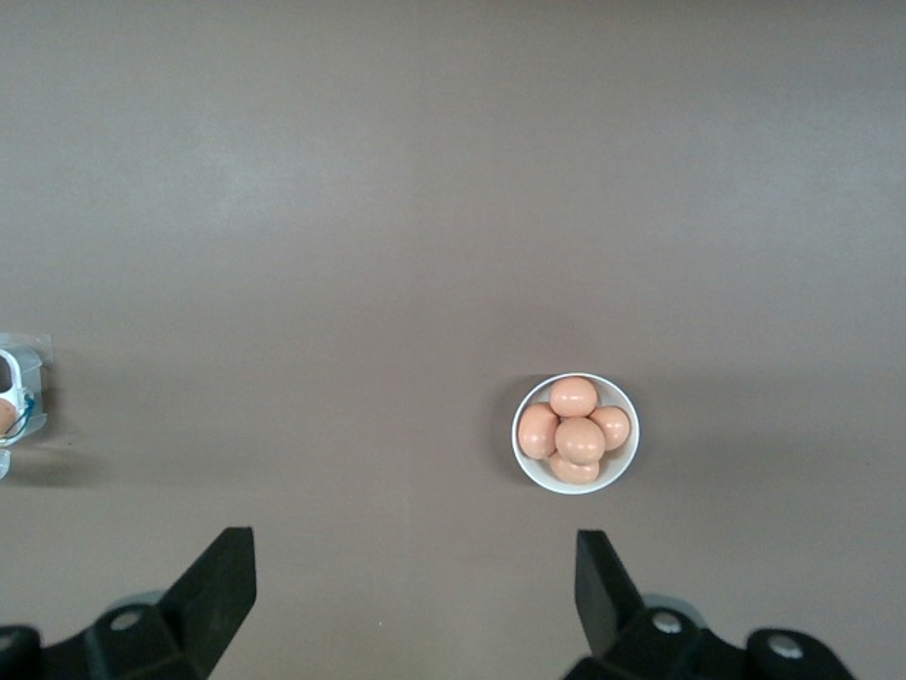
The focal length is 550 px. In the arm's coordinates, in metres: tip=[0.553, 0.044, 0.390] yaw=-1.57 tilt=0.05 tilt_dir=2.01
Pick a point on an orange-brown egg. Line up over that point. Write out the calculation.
Orange-brown egg: at (612, 418)
Going straight down, the gripper lands at: (458, 349)
Offset right in the picture ≈ 0.144 m
Offset up in the picture ≈ -0.060 m
Picture right, in the arm's axes = (cos(yaw), sin(yaw)) = (cos(-1.57), sin(-1.57)) = (0.001, -1.000)
Picture up, in the arm's axes = (-sin(yaw), cos(yaw)) = (1.000, 0.001)
Move = offset right · picture right + offset up · picture up = 0.144 · (0.001, -1.000) + (-0.060) · (1.000, 0.001) = (-0.060, -0.144) m
Target = tip + move = (0.553, 0.044) + (-0.060, -0.144) = (0.493, -0.100) m
Distance to move = √((-0.060)² + (-0.144)²) = 0.156 m
Lined up already (within 0.02 m)? 0.156 ≥ 0.02, so no
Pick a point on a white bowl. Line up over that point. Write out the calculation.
White bowl: at (617, 459)
Going straight down, the gripper lands at: (458, 349)
Offset right in the picture ≈ 0.152 m
Offset up in the picture ≈ -0.101 m
Picture right, in the arm's axes = (cos(yaw), sin(yaw)) = (cos(-1.57), sin(-1.57)) = (0.001, -1.000)
Picture up, in the arm's axes = (-sin(yaw), cos(yaw)) = (1.000, 0.001)
Move = offset right · picture right + offset up · picture up = 0.152 · (0.001, -1.000) + (-0.101) · (1.000, 0.001) = (-0.101, -0.152) m
Target = tip + move = (0.553, 0.044) + (-0.101, -0.152) = (0.452, -0.108) m
Distance to move = √((-0.101)² + (-0.152)²) = 0.182 m
Lined up already (within 0.02 m)? 0.182 ≥ 0.02, so no
